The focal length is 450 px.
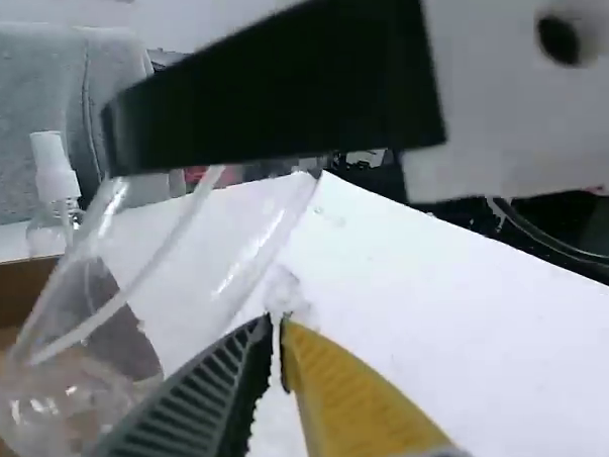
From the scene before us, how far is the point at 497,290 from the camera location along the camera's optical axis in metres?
0.44

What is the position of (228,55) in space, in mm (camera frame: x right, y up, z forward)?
(-12, 27, 72)

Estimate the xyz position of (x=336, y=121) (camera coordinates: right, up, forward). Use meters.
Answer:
(0.005, 0.016, 0.067)

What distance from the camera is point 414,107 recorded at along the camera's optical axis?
6.3cm

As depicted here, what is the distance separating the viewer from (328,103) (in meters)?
0.07

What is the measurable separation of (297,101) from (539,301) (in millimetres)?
426

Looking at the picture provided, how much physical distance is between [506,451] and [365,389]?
232 mm

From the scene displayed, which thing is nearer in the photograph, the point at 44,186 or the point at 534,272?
the point at 44,186

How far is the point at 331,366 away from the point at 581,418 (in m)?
0.28

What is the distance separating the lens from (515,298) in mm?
426

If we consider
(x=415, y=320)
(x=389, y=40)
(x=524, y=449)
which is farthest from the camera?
(x=415, y=320)

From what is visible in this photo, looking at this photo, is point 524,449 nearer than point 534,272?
Yes

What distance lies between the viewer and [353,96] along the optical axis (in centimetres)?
6.5

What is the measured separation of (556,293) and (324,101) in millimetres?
449

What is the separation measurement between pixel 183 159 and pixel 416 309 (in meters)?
0.35

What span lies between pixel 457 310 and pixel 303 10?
0.38 meters

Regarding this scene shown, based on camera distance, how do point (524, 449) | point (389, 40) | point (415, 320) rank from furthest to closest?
point (415, 320) > point (524, 449) > point (389, 40)

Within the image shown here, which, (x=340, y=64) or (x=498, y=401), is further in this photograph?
(x=498, y=401)

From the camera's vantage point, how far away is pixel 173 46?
233.5 cm

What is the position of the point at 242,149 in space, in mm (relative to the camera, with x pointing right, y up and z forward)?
(-10, 13, 76)

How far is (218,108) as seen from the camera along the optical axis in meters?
0.08

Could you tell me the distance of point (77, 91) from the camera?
1.629 feet

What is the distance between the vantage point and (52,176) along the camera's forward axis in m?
0.30
